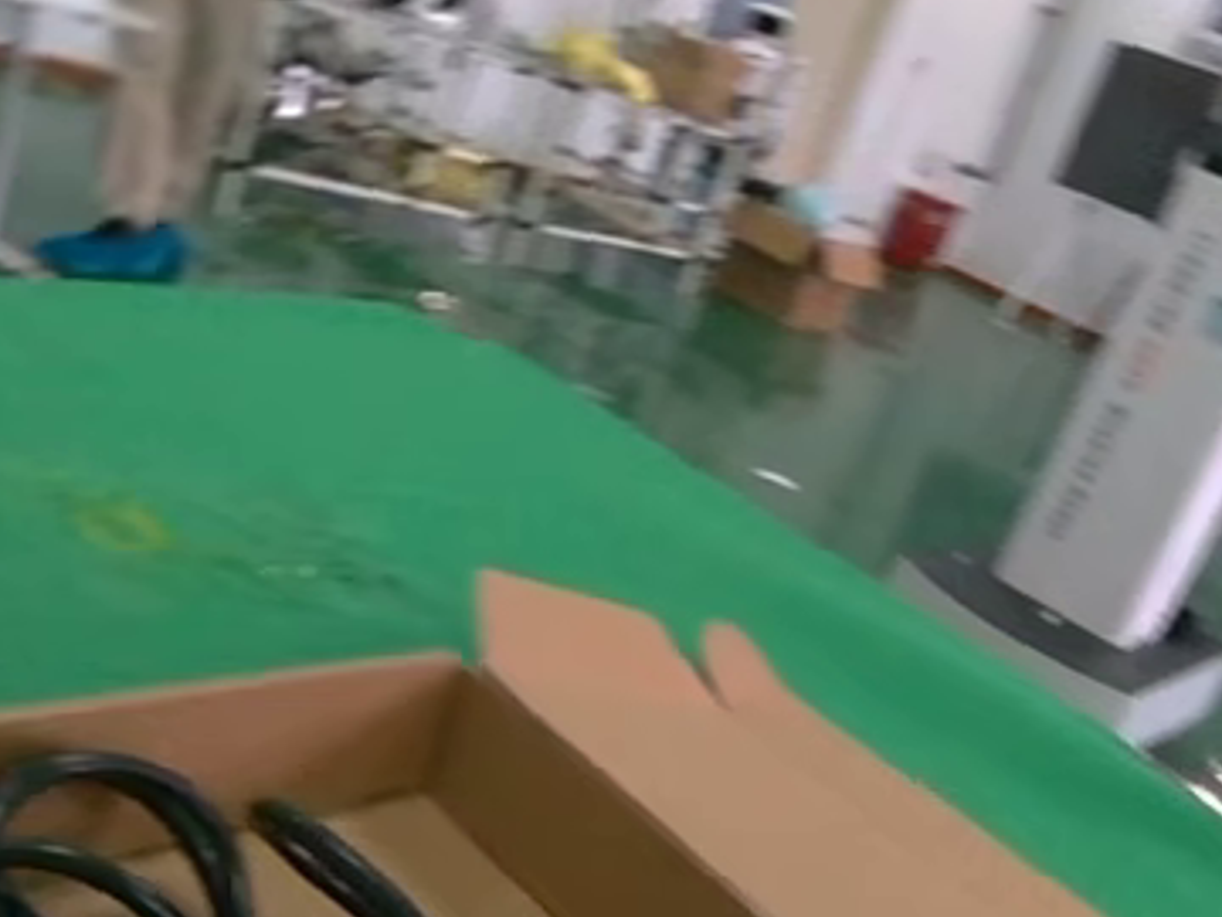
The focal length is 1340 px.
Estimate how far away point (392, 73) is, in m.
4.670
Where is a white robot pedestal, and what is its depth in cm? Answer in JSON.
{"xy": [1081, 599], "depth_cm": 247.3}
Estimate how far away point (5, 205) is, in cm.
363.9
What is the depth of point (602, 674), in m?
0.517
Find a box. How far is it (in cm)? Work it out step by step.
Location: (785, 273)
Endpoints: (729, 243), (857, 299)
Size in pixels = √((857 − 729)² + (299 − 243)²) = 140 px
Actual size ≈ 60.0 cm
Depth = focal length × actual size / size in pixels = 1340 × 60.0 / 140 = 574.3 cm
